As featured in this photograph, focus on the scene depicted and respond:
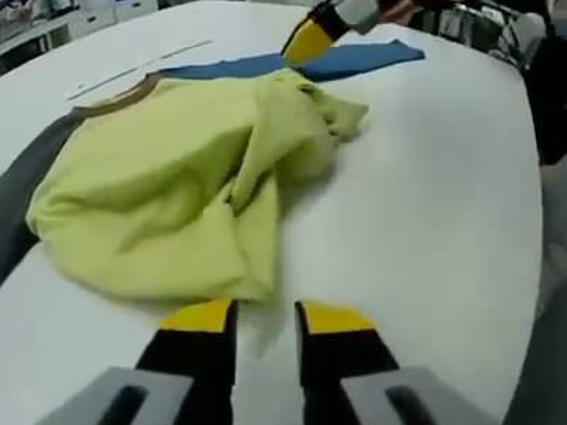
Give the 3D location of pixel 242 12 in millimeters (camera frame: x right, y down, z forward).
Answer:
(-110, -560, 704)

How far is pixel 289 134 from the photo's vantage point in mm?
189

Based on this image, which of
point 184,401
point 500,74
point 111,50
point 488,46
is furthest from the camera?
point 488,46

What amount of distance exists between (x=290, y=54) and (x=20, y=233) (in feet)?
0.928

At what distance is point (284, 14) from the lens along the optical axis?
26.05 inches

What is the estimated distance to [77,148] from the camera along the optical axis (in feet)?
0.808

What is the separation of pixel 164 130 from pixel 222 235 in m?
0.149

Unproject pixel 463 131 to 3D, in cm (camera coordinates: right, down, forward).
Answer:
(20.1, -8.2, 28.0)

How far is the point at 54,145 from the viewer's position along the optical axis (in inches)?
9.86

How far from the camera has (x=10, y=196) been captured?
0.651 feet

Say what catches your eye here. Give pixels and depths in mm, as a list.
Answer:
- yellow shirt (199, 184): 195 mm

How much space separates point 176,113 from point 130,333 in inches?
9.02

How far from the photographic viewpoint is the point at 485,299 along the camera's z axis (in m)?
0.153

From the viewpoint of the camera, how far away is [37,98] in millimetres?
362

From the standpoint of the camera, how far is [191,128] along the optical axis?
0.864 feet

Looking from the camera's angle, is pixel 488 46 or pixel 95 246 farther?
pixel 488 46

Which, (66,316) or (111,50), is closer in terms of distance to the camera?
(66,316)

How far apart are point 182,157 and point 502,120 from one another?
0.384 m
